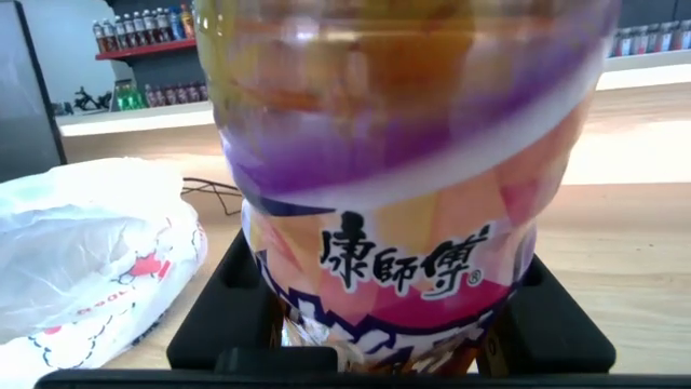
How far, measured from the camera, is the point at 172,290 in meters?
0.385

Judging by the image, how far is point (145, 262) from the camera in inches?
17.59

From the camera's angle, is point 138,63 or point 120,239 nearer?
point 120,239

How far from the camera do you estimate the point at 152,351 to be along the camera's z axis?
0.338m

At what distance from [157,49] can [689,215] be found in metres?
2.263

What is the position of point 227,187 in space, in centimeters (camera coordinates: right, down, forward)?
(-21.4, -1.3, 64.8)

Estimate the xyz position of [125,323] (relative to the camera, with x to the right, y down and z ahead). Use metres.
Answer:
(-0.207, 0.122, 0.333)

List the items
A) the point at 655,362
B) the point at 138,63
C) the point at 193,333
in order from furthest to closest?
the point at 138,63, the point at 655,362, the point at 193,333

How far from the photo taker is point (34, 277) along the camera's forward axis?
17.54 inches

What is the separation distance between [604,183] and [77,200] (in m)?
0.687

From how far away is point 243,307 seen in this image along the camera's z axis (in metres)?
0.078

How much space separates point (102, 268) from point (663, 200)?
743 mm

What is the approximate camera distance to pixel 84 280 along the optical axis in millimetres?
463

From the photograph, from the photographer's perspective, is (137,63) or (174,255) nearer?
(174,255)

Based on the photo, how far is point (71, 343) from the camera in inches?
11.92

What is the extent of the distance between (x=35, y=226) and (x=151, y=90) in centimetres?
194.9

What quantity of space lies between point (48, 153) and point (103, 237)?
245 mm

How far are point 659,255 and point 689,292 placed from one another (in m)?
0.058

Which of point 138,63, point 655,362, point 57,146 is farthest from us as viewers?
point 138,63

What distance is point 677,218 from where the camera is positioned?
1.372 feet

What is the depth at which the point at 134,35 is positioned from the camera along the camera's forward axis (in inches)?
77.59

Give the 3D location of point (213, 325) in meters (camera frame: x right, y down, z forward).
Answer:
(-0.028, 0.028, 0.075)

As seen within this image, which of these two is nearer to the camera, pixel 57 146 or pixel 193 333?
pixel 193 333
